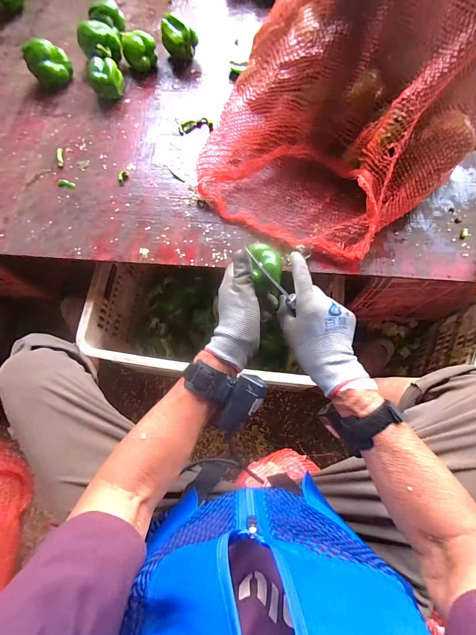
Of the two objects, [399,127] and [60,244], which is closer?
[399,127]

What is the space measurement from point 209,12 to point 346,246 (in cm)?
70.4

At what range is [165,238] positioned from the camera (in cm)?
59.0

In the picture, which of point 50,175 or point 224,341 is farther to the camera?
point 50,175

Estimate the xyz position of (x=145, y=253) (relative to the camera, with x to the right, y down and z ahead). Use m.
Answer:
(-0.175, -0.120, 0.583)

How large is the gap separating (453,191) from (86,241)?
2.374 ft

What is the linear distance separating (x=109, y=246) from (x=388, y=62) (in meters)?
0.55

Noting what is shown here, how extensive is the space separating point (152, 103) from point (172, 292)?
449 millimetres

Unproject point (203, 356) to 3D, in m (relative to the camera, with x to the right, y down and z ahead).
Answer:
(-0.041, 0.046, 0.367)

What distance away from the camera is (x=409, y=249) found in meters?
0.57

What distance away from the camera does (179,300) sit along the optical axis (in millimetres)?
893

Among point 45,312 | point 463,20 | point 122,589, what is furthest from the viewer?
point 45,312

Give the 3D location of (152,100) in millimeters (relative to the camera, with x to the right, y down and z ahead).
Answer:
(-191, -485, 691)

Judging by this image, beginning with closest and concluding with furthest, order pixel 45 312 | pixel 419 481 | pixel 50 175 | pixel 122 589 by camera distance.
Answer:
pixel 122 589 → pixel 419 481 → pixel 50 175 → pixel 45 312

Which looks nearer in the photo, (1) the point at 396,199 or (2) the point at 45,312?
(1) the point at 396,199

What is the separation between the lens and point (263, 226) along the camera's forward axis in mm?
568

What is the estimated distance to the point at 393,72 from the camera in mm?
473

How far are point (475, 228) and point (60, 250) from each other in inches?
30.60

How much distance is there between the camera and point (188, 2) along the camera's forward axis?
76.7cm

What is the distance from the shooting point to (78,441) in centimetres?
43.3

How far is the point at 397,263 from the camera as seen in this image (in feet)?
1.85

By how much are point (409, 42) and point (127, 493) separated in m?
0.70

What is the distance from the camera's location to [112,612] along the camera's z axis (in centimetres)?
19.3
